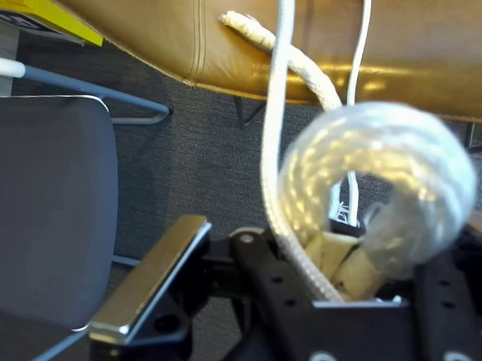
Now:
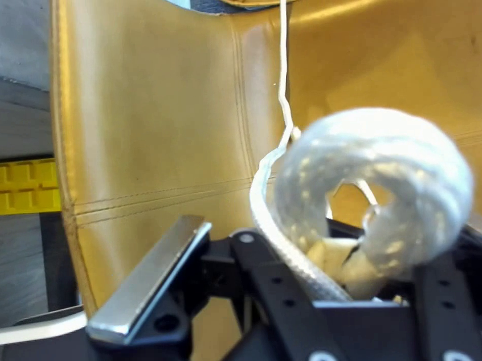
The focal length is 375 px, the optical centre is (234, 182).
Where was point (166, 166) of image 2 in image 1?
out of view
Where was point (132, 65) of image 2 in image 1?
out of view
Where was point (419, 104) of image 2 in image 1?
out of view
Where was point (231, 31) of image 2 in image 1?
out of view
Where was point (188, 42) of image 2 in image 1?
out of view
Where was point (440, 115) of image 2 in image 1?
out of view
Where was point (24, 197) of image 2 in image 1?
out of view
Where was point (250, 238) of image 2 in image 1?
on the gripper
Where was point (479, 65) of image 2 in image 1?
out of view
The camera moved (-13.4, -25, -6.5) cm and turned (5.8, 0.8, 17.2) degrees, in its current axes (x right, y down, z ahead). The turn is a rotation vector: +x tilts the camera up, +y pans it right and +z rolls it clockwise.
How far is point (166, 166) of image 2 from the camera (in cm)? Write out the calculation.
In image 1: out of view, so can't triangulate
Estimated depth ≈ 32.8 cm
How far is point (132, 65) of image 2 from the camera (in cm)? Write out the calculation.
In image 1: out of view, so can't triangulate
Estimated depth ≈ 29.1 cm
